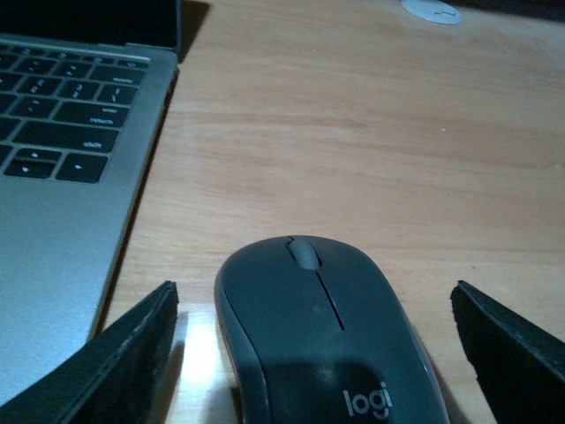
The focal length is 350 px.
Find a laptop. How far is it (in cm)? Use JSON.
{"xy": [61, 168], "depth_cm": 14.6}
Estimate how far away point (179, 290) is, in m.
0.131
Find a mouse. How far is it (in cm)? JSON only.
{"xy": [327, 349], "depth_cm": 9.0}
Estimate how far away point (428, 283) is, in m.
0.151
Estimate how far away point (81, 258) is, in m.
0.121
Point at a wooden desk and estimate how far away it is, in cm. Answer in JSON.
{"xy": [371, 149], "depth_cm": 21.0}
